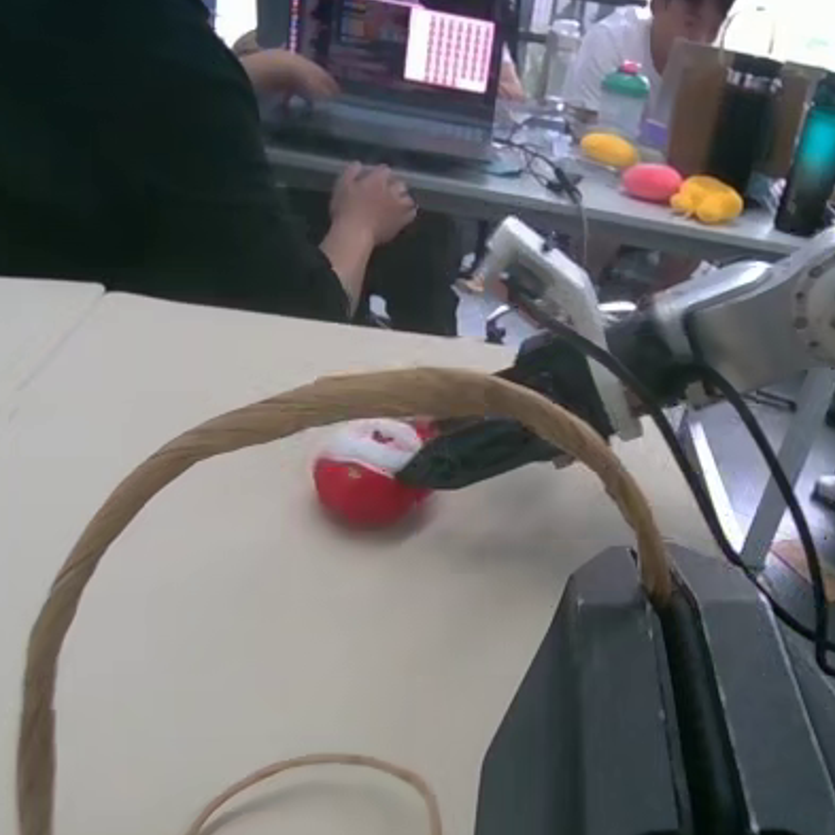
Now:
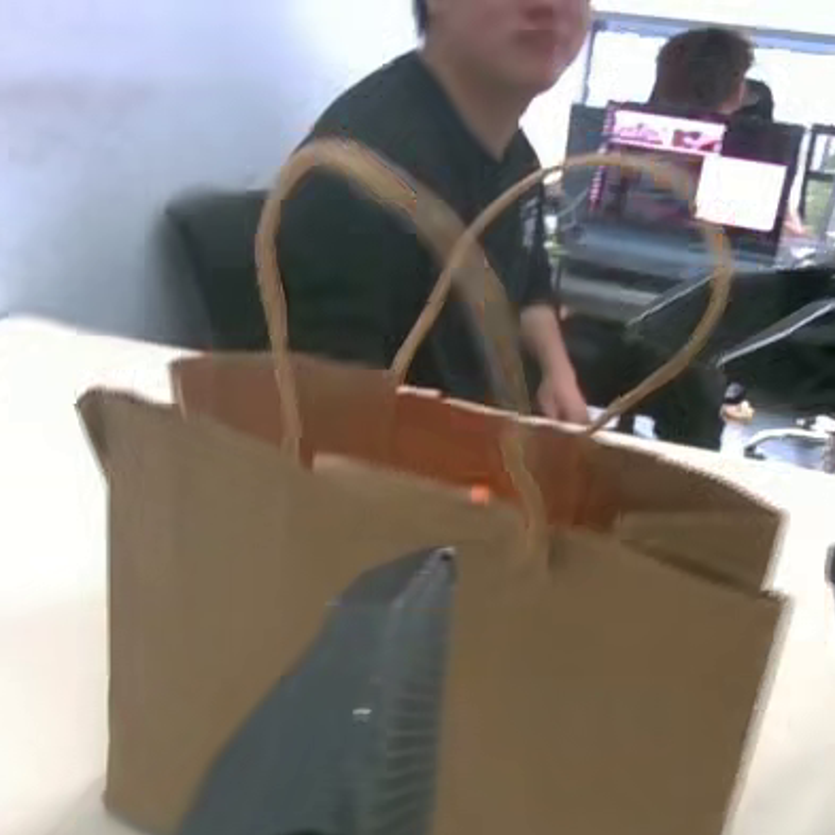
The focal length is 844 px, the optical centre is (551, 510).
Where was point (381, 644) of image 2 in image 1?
on the gripper
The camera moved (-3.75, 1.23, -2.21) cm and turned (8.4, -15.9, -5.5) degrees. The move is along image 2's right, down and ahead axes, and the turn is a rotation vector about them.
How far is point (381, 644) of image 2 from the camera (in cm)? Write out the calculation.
In image 1: it moves with the camera, so can't triangulate
Depth ≈ 7.3 cm
